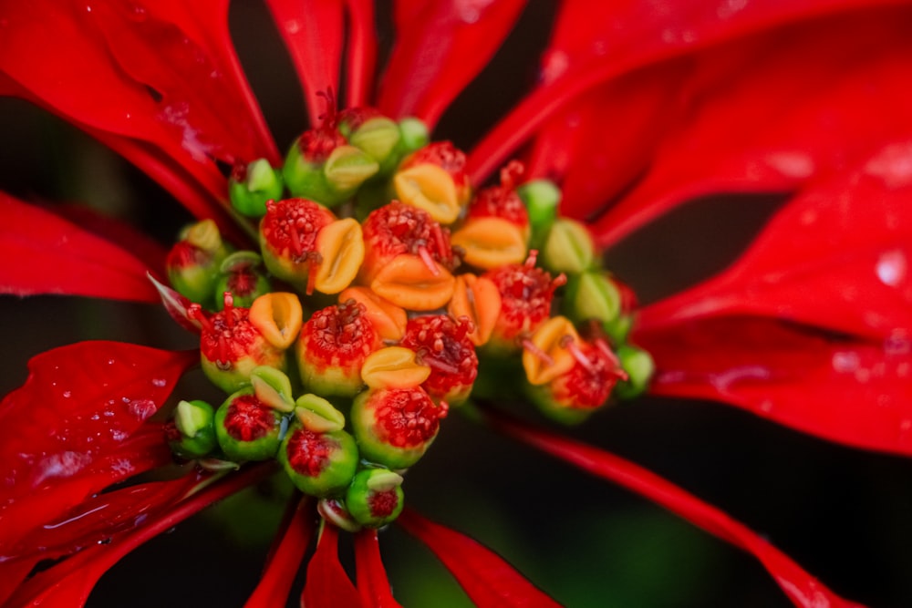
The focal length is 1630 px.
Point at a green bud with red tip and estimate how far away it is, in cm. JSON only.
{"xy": [318, 448], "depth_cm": 11.3}
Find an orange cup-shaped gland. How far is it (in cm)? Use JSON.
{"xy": [414, 283], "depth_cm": 12.1}
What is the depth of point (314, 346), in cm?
11.5
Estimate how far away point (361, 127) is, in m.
0.13
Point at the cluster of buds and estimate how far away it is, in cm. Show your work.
Location: (389, 313)
Edges: (200, 349), (612, 276)
Size in pixels = sqrt((612 - 200)^2 + (349 - 276)^2) = 418 px
Actual size ≈ 3.1 cm
Distance from the camera = focal length * actual size / size in pixels = 1630 * 3.1 / 418 = 12.1 cm
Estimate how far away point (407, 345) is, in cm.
11.9
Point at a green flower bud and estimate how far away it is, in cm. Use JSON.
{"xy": [395, 425], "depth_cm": 11.5}
